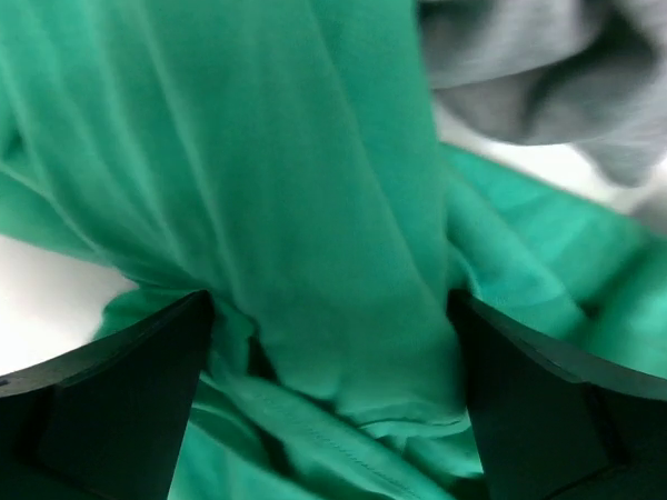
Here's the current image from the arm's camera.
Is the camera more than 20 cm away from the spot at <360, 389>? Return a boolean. false
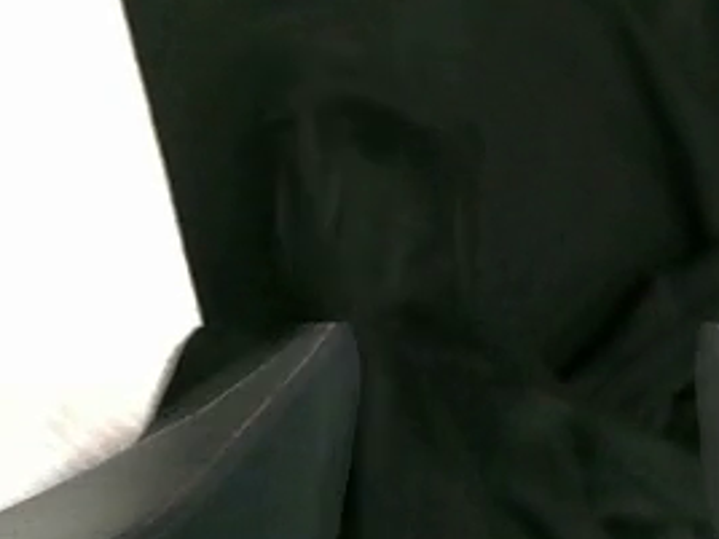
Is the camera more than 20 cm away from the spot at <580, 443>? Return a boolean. true
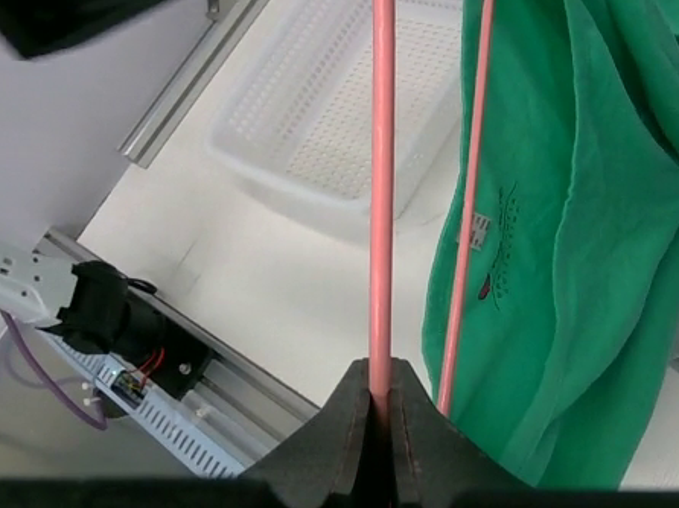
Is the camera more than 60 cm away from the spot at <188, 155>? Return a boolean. true
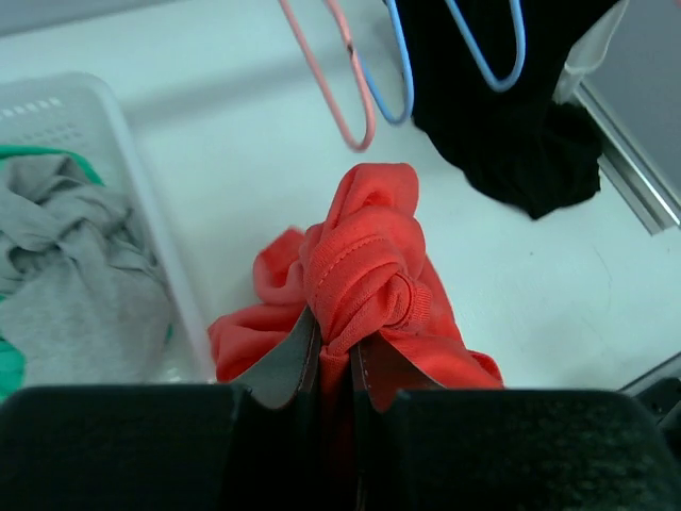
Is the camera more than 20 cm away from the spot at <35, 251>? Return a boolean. true
